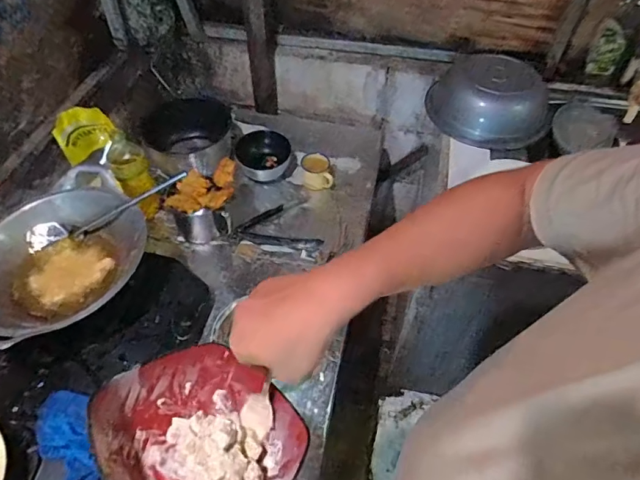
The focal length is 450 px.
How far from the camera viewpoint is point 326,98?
145.4 centimetres

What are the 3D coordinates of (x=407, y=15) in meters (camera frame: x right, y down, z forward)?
(0.246, -0.634, 1.273)

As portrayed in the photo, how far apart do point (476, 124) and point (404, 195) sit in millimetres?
620

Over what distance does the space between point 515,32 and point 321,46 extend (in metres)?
0.550

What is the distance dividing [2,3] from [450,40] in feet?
3.612

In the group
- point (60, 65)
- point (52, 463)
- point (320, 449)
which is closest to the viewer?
point (52, 463)

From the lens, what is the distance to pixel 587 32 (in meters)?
1.210

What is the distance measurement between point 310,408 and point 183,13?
3.871 feet

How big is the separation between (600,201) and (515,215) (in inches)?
2.80

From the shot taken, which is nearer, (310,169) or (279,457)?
(279,457)

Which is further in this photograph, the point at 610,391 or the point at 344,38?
the point at 344,38

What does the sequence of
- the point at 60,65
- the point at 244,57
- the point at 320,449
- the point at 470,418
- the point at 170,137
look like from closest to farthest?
the point at 470,418, the point at 320,449, the point at 60,65, the point at 170,137, the point at 244,57

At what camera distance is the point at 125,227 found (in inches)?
33.93

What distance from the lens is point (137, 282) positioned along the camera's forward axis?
84.6cm

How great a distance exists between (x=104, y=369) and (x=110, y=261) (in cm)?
20.3

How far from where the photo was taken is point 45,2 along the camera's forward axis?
3.421 ft

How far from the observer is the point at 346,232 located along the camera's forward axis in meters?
1.091

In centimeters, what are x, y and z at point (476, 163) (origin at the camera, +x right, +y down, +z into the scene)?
(36.3, -17.8, 104.5)

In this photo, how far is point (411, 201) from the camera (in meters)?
1.709

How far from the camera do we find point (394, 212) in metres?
1.742

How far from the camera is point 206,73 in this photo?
1.452 metres

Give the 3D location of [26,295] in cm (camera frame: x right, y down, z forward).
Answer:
(-52.4, 9.9, 80.4)
